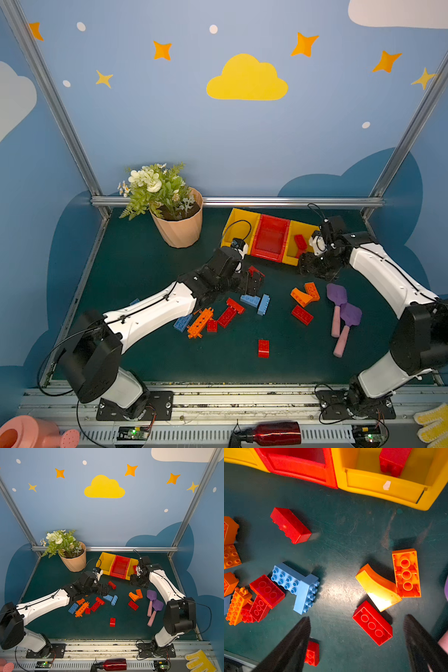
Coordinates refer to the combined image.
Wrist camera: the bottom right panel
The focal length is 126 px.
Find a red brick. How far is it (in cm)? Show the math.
Position in the image: (372, 622)
Endpoints: (365, 631), (381, 616)
Apparent span = sqrt((381 - 365)^2 + (631 - 616)^2) = 22 px
Physical span: about 3.8 cm
Distance = focal length * physical span / apparent span = 126 * 3.8 / 22 = 21.8 cm
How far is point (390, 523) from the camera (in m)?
0.194
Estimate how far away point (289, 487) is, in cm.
23.0
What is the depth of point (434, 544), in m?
0.183
